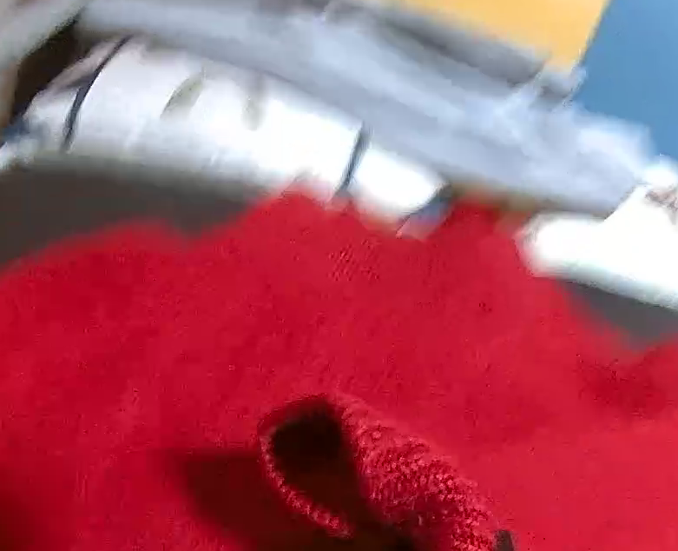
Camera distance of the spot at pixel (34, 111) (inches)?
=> 20.4in
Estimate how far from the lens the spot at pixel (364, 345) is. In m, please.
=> 0.197m
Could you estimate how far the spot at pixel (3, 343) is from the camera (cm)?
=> 17.1cm
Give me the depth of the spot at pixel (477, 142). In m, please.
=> 0.609m
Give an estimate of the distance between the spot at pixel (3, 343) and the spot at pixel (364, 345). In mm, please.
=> 138mm
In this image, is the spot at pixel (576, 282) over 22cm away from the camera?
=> Yes
